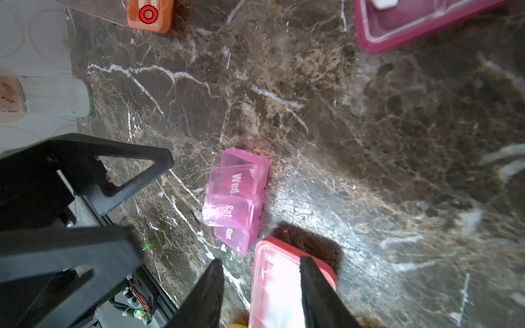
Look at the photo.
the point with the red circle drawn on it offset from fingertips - Left 12.1 centimetres / up 13.2 centimetres / forward 17.3 centimetres.
